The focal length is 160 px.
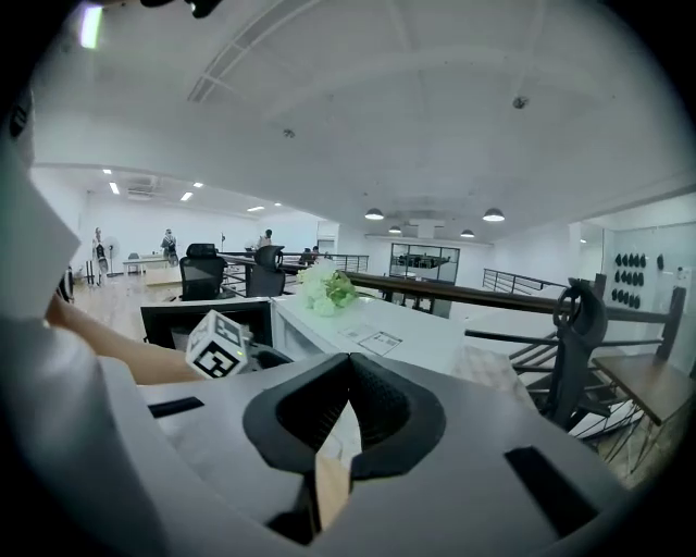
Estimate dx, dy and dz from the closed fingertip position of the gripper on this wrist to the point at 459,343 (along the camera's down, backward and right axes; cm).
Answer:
(7.8, -15.5, 21.3)

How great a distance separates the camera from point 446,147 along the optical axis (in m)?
2.640

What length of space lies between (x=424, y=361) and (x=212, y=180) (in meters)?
3.720

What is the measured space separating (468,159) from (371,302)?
169.91 inches

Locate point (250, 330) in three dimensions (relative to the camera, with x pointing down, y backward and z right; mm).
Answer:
(164, -419, -285)

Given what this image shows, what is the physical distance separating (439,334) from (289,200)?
432.3 centimetres

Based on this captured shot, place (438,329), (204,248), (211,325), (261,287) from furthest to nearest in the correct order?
(204,248) → (261,287) → (438,329) → (211,325)

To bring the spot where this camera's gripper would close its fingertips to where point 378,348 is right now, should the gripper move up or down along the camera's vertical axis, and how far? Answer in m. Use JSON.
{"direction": "down", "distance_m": 0.063}

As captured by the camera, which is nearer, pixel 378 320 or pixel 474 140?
pixel 378 320

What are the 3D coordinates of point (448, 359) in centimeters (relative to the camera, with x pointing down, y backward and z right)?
(13.1, -21.1, 15.0)

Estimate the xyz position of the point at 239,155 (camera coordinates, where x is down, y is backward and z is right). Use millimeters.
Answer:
(-2210, -2330, -2046)

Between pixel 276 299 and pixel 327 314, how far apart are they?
186 mm

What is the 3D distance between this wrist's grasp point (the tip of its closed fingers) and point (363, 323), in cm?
23.0

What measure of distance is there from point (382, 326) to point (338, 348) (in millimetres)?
115

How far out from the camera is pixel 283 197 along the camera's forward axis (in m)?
3.584

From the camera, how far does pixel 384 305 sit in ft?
1.505

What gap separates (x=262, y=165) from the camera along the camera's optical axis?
2787 millimetres

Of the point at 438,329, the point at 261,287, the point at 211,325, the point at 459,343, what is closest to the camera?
the point at 211,325

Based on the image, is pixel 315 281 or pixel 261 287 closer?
pixel 315 281

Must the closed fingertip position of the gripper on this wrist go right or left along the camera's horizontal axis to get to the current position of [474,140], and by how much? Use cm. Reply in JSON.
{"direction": "right", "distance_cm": 240.6}

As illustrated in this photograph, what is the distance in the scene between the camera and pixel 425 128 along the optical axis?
7.630 feet

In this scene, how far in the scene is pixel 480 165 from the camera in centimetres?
277.2

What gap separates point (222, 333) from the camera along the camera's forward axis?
18.9 cm

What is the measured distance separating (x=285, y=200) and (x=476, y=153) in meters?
4.475

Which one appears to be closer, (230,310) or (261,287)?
(230,310)

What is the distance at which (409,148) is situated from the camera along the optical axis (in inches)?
116.81

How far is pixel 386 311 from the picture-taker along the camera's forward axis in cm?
40.6
